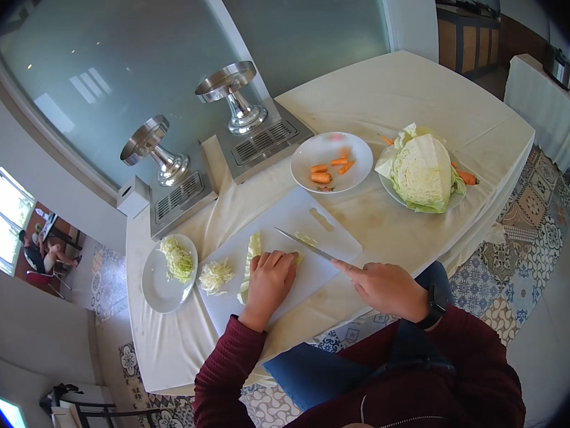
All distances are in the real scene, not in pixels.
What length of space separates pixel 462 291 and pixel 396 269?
97.7cm

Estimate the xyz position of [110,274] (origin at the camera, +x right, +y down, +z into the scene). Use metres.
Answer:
(-1.955, 0.665, 1.807)

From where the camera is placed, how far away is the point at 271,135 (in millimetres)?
640

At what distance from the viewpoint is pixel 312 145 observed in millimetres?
568

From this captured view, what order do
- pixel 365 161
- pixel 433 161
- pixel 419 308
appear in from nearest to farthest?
pixel 419 308, pixel 433 161, pixel 365 161

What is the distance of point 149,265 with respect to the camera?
556mm

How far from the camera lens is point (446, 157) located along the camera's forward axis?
36.3 centimetres

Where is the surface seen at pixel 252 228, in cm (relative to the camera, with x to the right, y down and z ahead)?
(-7.6, 3.4, 51.5)

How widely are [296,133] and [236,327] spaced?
522 mm

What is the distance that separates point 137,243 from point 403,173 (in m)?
0.862

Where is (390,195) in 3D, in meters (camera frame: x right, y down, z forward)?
(0.228, -0.041, 0.434)

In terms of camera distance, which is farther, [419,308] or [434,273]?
[434,273]

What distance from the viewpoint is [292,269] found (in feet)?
1.369

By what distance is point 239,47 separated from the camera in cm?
69.1

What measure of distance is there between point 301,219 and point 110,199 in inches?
33.62

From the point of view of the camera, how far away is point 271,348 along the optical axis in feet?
1.217

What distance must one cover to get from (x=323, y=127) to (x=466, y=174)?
0.430 metres

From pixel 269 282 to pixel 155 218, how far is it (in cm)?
47.4

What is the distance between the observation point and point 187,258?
0.516 metres

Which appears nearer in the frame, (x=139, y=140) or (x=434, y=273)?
(x=434, y=273)

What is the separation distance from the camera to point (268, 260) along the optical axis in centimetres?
39.6

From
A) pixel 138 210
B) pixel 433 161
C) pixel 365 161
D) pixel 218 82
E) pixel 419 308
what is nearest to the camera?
pixel 419 308

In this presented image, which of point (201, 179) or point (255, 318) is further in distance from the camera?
point (201, 179)
